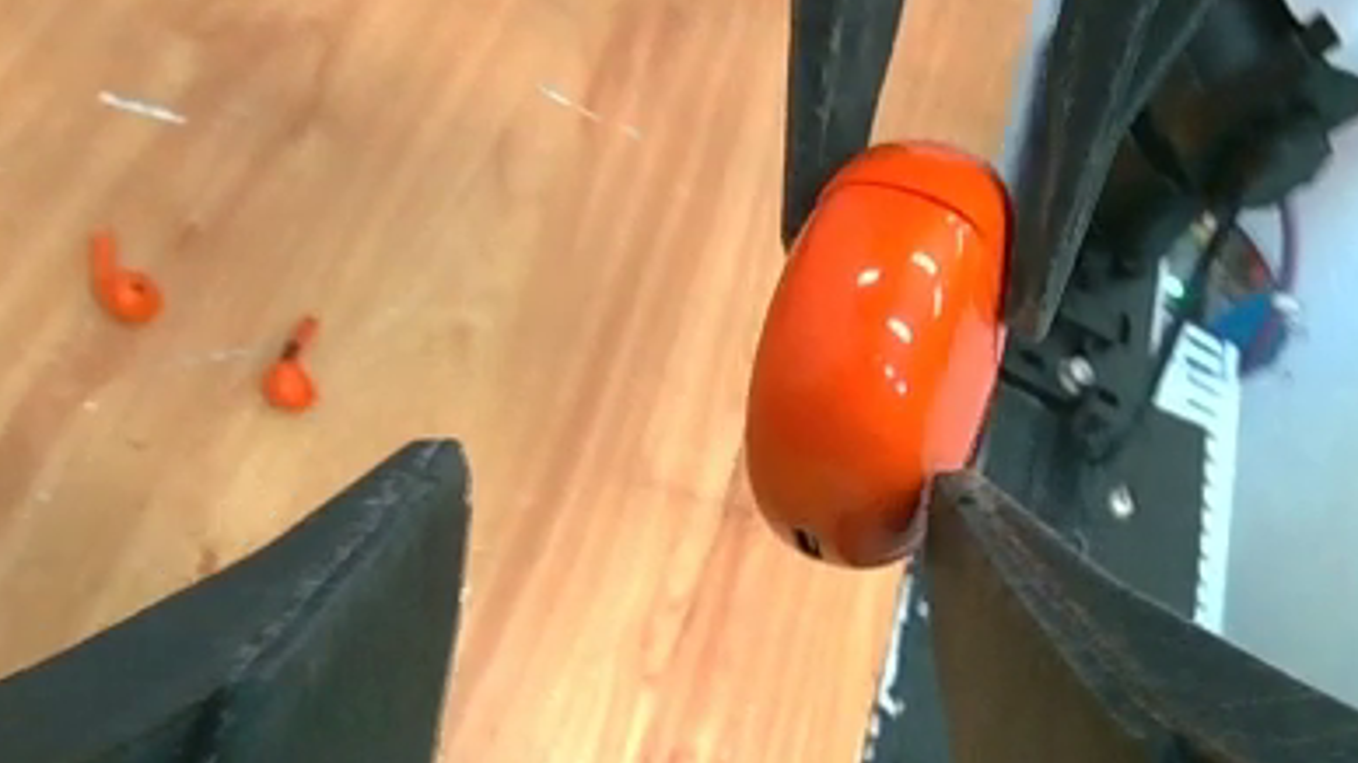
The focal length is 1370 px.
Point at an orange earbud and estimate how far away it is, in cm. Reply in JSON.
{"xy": [883, 330], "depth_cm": 13.6}
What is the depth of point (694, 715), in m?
0.42
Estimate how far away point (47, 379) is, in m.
0.39
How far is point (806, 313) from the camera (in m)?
0.14
